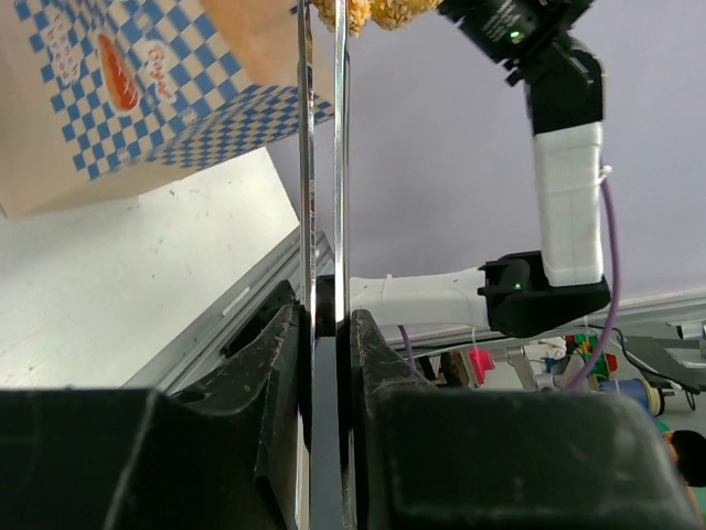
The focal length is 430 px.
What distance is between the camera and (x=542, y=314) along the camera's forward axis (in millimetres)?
483

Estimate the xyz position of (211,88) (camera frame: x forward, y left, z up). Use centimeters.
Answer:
(27.2, 8.4, 11.4)

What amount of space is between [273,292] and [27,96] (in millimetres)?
426

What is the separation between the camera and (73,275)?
42.4 centimetres

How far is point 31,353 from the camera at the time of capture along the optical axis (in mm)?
375

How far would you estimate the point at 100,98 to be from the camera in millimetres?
315

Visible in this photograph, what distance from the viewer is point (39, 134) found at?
1.136ft

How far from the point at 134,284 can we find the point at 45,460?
493 mm

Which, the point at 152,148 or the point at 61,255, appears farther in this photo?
the point at 61,255

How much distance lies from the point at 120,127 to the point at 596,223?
0.433m

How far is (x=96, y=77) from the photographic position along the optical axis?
31.3 centimetres

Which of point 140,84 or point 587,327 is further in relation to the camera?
point 587,327

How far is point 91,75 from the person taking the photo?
0.314 metres

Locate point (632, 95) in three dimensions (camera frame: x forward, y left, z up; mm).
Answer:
(633, -426, 257)

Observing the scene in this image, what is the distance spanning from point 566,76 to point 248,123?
26.1 centimetres

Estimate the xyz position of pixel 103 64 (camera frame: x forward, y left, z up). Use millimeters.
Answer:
(307, 173, 146)

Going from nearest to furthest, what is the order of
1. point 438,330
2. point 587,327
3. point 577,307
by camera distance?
point 577,307, point 587,327, point 438,330

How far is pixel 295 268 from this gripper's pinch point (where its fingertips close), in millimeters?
652

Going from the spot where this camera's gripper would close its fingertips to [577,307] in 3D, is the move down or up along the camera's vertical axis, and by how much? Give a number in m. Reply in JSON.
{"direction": "down", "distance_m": 0.025}

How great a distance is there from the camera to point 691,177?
65.8cm

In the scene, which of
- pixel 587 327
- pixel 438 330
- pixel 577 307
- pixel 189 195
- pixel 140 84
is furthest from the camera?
pixel 438 330

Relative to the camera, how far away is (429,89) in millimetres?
718

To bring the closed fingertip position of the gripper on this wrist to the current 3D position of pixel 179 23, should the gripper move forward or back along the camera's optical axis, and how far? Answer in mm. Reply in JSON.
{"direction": "forward", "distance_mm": 105}

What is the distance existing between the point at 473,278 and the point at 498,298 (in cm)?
4.2

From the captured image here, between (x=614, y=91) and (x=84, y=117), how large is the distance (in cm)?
69.2

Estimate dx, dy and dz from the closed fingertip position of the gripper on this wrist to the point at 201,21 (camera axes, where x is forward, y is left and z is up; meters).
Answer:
(0.102, 0.079, 0.162)

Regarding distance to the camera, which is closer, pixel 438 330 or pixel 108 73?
pixel 108 73
